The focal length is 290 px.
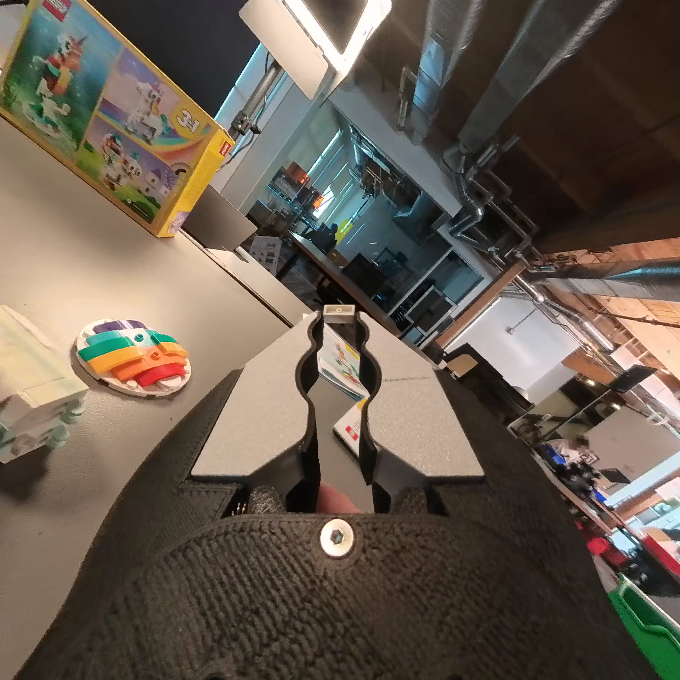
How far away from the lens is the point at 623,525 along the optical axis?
414.1 centimetres

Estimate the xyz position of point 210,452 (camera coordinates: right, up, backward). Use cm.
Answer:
(-3.1, -2.7, -6.9)

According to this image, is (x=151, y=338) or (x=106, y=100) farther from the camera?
(x=106, y=100)

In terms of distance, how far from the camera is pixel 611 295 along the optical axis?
3.406m

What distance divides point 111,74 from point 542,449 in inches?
209.90

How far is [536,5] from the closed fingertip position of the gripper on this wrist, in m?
3.037

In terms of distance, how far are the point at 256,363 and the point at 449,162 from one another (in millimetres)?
5033

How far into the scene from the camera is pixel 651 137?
7.953ft

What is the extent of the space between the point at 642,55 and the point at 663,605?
14.912 ft

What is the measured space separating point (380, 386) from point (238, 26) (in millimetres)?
2378

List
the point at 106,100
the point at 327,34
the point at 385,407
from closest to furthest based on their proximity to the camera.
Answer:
the point at 385,407, the point at 106,100, the point at 327,34

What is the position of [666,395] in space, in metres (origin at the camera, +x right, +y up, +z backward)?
(5.695, -0.973, -4.978)

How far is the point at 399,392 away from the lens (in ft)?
0.283

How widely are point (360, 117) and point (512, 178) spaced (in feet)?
7.936

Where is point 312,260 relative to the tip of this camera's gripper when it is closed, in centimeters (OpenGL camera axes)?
(-21.6, 61.2, -209.1)

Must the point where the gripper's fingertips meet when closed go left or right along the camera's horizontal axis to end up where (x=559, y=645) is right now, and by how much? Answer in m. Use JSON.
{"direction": "right", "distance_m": 0.030}

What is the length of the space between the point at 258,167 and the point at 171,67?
11.794 ft

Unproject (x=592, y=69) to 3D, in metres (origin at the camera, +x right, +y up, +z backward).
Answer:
(1.954, 2.091, -2.206)

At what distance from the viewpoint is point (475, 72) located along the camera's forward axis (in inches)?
116.34

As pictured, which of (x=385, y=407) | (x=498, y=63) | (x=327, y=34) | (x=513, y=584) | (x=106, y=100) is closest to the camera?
(x=513, y=584)

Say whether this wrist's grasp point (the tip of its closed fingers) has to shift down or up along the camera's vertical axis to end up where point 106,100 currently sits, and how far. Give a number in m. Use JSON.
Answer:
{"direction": "up", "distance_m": 0.230}

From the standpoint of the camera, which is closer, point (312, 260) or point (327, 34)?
point (327, 34)

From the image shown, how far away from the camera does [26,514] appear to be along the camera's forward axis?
9.9cm

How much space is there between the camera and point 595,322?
4.985 m

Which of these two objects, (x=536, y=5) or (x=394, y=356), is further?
(x=536, y=5)

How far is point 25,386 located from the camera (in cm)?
9.9

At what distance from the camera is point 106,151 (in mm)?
305
